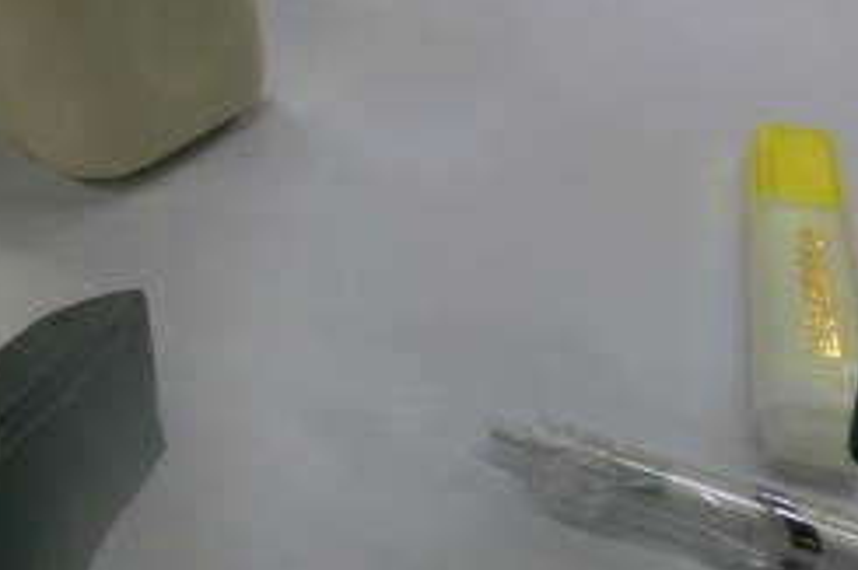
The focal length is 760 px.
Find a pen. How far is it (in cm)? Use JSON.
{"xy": [607, 484], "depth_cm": 14.8}
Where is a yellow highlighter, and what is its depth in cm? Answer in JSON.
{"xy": [803, 285], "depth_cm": 17.7}
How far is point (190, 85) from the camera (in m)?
0.23
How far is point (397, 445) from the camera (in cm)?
16.2
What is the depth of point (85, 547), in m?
0.07
